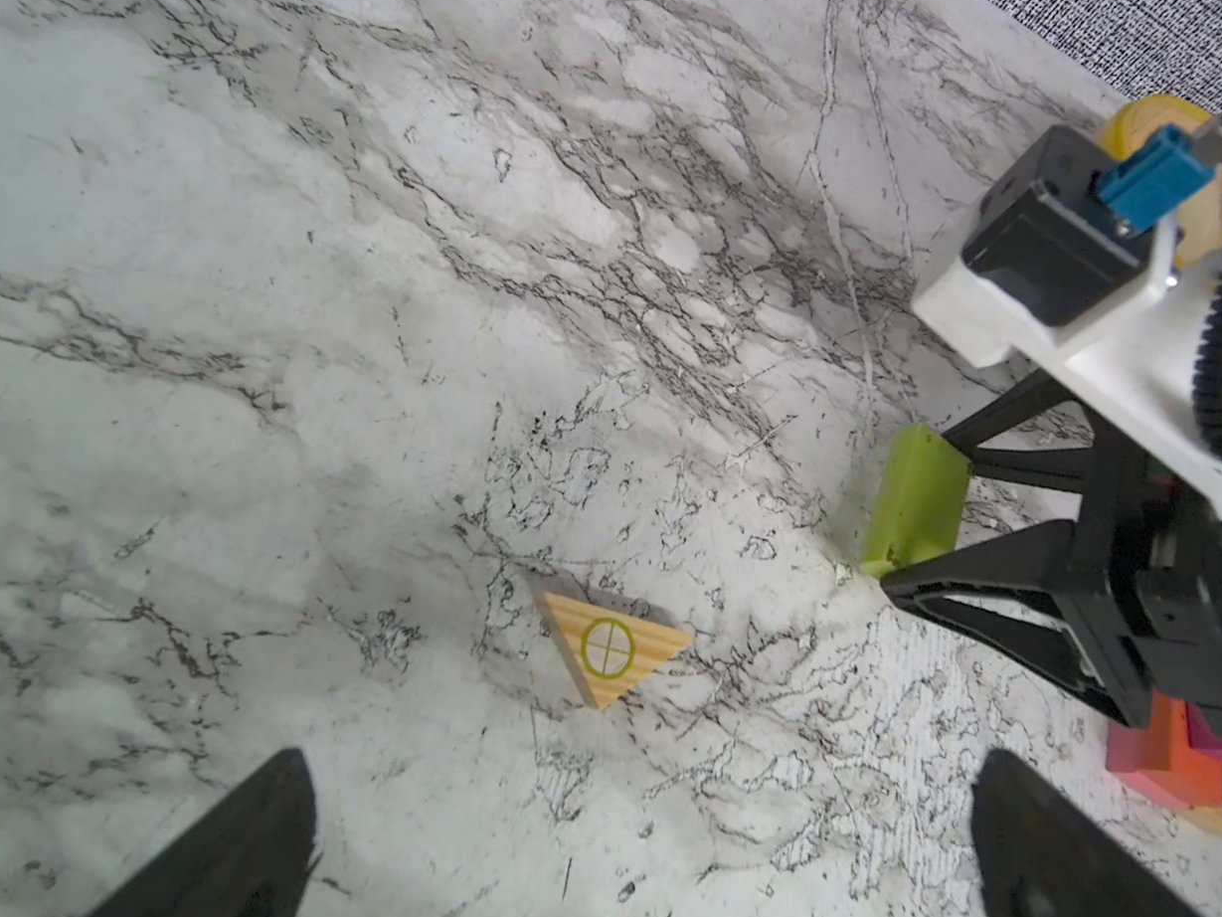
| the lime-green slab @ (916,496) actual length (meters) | 0.053 |
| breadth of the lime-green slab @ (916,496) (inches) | 1.3 |
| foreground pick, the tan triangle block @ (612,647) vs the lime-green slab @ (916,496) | tan triangle block |
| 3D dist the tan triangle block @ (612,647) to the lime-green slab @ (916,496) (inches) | 5.0 |
